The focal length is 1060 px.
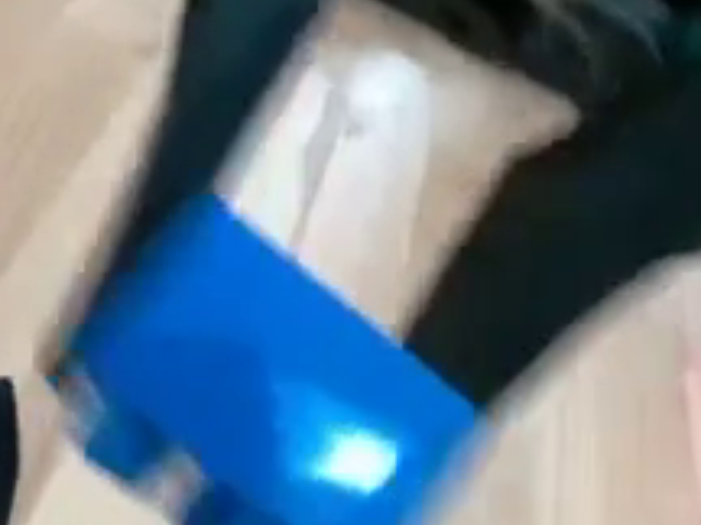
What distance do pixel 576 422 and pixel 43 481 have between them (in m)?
0.22

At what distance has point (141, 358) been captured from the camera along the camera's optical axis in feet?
0.29

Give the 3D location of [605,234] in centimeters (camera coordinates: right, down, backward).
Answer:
(2.9, -0.3, -12.3)

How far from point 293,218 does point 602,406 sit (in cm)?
14.6

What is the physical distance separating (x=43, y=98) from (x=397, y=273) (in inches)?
6.28

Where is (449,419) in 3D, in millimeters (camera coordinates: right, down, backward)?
(9, 14, -96)

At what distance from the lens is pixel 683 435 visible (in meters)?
0.45

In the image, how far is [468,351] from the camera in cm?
12.1

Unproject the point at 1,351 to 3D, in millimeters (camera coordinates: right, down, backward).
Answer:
(-107, 27, -315)

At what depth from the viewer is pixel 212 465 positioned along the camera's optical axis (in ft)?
0.29

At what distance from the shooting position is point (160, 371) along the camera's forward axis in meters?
0.09

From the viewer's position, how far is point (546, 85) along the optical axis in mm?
636

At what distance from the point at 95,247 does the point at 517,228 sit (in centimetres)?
26.5

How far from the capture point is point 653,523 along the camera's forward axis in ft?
1.30

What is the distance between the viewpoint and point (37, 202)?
14.48 inches

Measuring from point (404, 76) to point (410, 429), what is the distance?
0.48 metres

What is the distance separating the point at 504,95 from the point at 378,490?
530mm

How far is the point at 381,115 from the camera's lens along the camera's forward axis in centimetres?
52.4
